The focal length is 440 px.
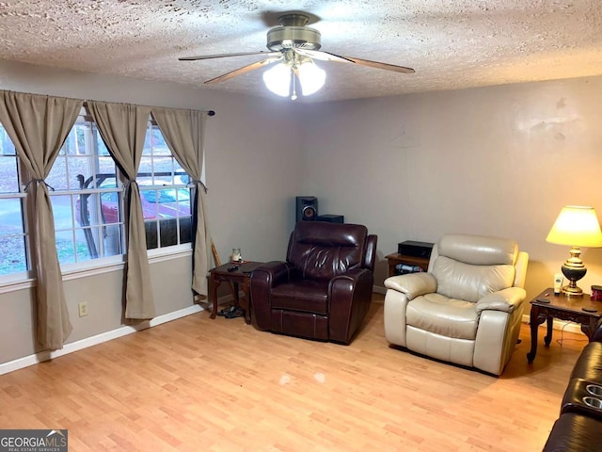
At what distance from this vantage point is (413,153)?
15.9ft

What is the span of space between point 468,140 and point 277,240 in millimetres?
2477

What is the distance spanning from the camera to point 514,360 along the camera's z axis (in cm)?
346

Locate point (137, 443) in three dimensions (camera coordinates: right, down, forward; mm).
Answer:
(-894, 1193, 2436)

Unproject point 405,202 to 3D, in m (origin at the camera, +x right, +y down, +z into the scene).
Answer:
(1.17, -0.26, 4.96)

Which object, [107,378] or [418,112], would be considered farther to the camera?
[418,112]

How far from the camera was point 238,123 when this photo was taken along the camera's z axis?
4836 millimetres

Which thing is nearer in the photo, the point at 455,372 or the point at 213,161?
the point at 455,372

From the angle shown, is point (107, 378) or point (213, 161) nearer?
point (107, 378)

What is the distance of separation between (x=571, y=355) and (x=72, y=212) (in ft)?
13.8

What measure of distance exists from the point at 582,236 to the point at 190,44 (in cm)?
315

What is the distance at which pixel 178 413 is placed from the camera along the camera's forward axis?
8.94 feet

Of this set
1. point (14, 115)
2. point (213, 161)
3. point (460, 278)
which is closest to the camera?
point (14, 115)

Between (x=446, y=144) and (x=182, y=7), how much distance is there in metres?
3.30

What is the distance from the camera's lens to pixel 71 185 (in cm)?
362

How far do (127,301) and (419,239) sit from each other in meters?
3.04

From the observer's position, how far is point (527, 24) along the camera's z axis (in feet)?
7.45

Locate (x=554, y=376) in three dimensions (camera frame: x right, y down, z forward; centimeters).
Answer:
(183, 108, 321)

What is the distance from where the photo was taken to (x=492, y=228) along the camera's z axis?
173 inches

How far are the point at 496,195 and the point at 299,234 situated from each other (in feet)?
6.46

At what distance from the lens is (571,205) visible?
12.6 feet

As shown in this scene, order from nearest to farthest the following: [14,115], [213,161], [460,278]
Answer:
[14,115] → [460,278] → [213,161]

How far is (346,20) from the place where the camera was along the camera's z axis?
222 cm
